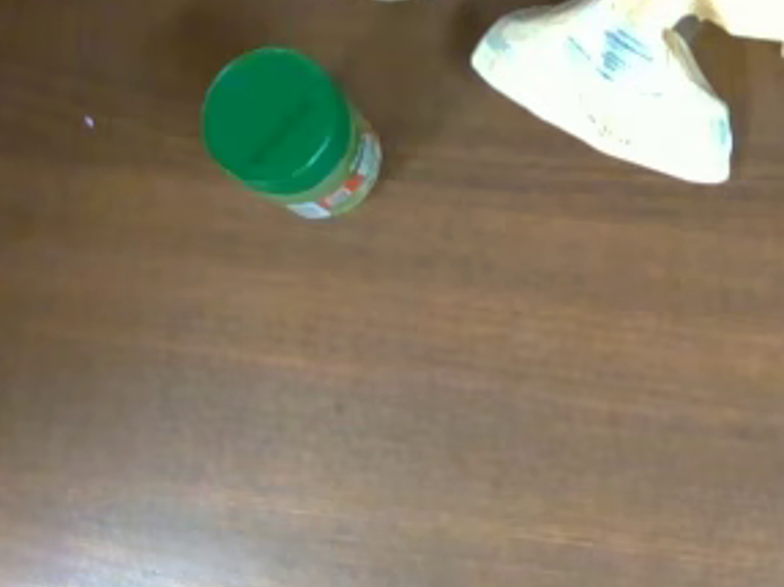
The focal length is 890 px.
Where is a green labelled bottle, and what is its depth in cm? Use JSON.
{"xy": [290, 137], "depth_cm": 40.9}
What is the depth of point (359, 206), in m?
0.487
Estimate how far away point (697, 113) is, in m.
0.437
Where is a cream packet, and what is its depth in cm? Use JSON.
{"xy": [588, 58], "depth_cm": 42.6}
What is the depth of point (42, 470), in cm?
49.2
